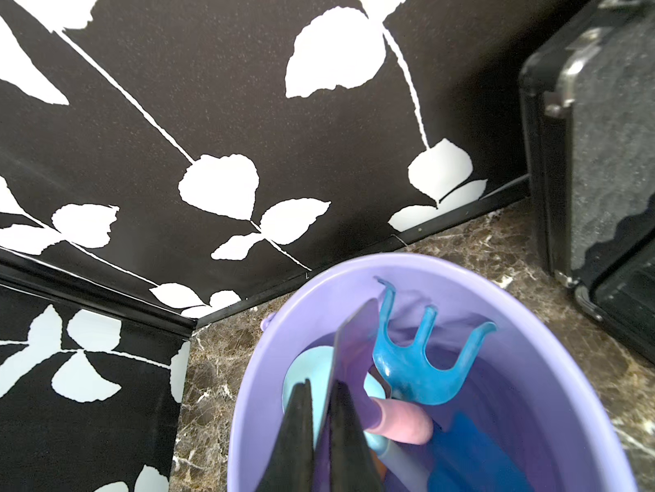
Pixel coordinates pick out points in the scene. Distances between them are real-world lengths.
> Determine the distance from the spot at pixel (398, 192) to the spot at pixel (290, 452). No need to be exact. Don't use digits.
Fourteen inches
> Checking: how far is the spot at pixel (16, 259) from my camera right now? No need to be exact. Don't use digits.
Fourteen inches
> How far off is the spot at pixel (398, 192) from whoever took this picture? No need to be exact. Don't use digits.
Fifteen inches
